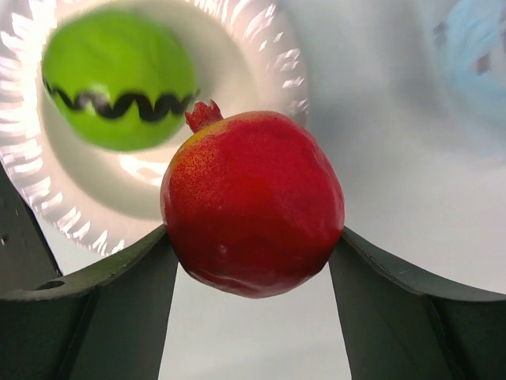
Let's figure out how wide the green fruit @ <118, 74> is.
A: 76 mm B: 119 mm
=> A
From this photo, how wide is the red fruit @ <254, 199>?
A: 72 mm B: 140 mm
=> A
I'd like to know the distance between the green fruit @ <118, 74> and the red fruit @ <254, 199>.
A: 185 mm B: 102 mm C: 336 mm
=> B
